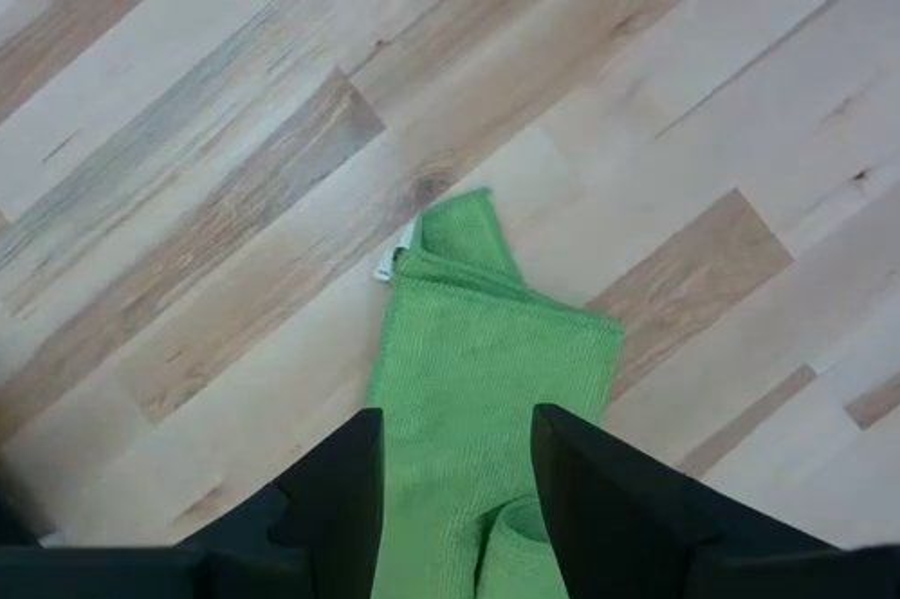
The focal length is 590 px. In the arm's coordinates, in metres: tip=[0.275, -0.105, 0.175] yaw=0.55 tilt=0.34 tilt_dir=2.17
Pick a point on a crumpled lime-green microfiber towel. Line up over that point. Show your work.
Crumpled lime-green microfiber towel: pixel (477, 397)
Spot straight below the gripper: (429, 366)
Gap right in the image ≈ 0.022 m
Gap up in the image ≈ -0.015 m
Image right, in the arm's axes = (cos(yaw), sin(yaw)) = (cos(0.55), sin(0.55)) = (0.853, 0.523)
Image up, in the arm's axes = (-sin(yaw), cos(yaw)) = (-0.523, 0.853)
Move = gap right × image right + gap up × image up = 0.022 × (0.853, 0.523) + (-0.015) × (-0.523, 0.853) = (0.027, -0.001) m
Goal = tip + move = (0.275, -0.105) + (0.027, -0.001) = (0.302, -0.106) m
Distance to move = √(0.027² + (-0.001)²) = 0.027 m
Lined up before the move (within 0.02 m)? 0.027 ≥ 0.02, so no
